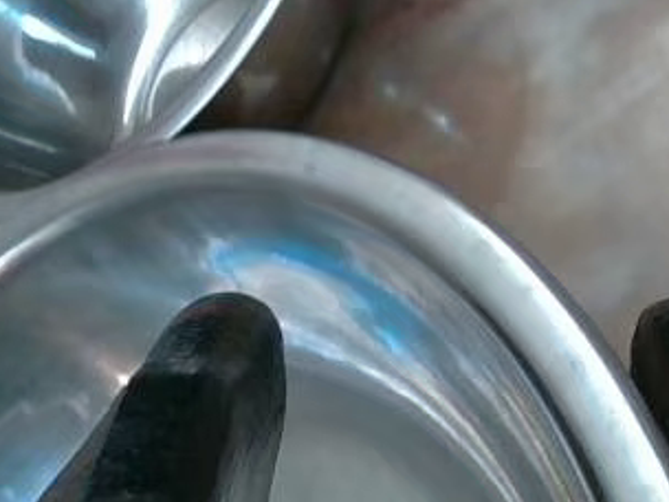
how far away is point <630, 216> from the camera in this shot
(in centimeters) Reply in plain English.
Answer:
The distance from the camera to point <630, 216> is 13.7 cm.
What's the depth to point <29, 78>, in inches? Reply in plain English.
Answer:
The depth of point <29, 78> is 8.5 in.
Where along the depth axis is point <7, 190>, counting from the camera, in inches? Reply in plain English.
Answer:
Measured from the camera, point <7, 190> is 7.2 in away.
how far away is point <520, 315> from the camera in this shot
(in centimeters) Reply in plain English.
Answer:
The camera is separated from point <520, 315> by 8.9 cm.
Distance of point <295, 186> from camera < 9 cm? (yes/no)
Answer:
no
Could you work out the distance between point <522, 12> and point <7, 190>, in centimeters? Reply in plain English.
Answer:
Point <7, 190> lies at a distance from point <522, 12> of about 10.9 cm.
